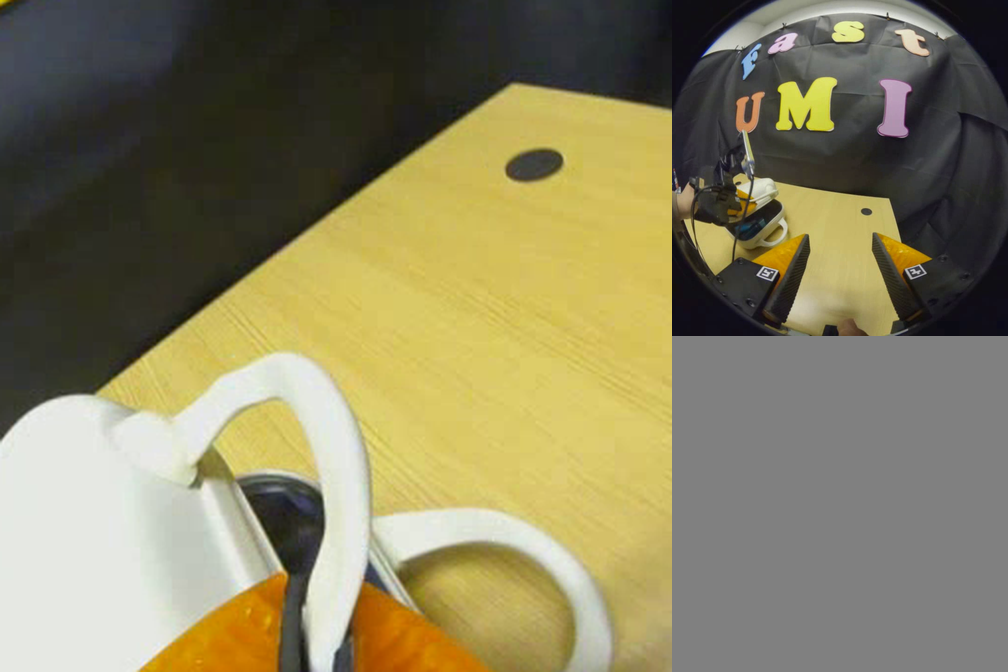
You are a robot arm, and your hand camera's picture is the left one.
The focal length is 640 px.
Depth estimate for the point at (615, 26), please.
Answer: 59.6 cm
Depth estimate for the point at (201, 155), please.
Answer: 46.6 cm
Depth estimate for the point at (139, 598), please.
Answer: 12.5 cm
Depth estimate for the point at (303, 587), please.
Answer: 12.2 cm
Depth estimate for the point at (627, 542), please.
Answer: 28.8 cm
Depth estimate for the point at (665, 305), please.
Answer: 38.8 cm
